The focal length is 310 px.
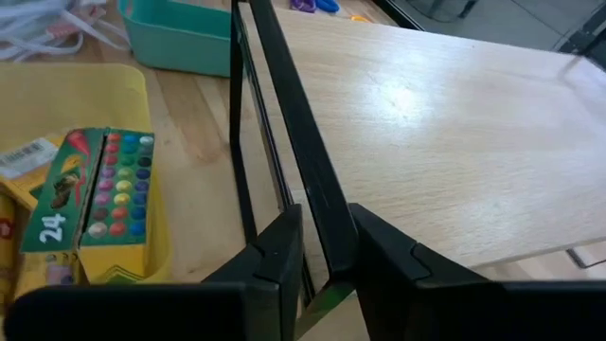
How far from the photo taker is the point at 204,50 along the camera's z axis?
1.126 ft

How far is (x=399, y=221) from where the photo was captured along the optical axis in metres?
0.140

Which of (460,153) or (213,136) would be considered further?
(213,136)

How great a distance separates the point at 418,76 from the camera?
0.226 meters

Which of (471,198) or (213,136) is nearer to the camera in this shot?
(471,198)

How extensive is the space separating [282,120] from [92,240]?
0.105m

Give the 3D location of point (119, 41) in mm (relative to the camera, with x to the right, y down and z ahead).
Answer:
(-209, -149, 355)

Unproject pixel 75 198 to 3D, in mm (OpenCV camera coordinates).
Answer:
(-111, 14, 151)

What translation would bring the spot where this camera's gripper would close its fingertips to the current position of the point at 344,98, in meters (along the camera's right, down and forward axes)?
(0.016, -0.061, 0.075)

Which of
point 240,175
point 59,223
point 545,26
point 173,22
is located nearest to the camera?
point 59,223

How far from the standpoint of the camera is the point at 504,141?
0.206 metres

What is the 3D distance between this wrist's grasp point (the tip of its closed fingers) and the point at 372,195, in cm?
4.4

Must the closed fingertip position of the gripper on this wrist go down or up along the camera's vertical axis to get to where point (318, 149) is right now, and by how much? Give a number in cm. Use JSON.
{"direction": "up", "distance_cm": 2.6}

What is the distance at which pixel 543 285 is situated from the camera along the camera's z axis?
0.120ft

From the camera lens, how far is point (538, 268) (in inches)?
13.46

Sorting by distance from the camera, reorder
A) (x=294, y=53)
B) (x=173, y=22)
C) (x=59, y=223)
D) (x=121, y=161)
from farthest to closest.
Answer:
1. (x=173, y=22)
2. (x=294, y=53)
3. (x=121, y=161)
4. (x=59, y=223)

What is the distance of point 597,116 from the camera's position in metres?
0.275

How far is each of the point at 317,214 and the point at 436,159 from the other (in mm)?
111

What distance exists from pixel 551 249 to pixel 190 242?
0.237 meters

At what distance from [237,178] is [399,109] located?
0.167 meters

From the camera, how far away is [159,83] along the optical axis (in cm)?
34.2

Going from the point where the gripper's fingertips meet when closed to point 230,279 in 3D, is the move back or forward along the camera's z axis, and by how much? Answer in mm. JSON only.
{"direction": "back", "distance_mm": 50}

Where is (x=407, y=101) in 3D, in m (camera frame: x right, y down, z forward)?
(0.070, -0.044, 0.201)

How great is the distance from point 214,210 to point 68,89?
0.508 ft

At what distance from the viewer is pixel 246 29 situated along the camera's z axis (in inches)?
6.64

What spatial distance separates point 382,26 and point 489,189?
16.3cm
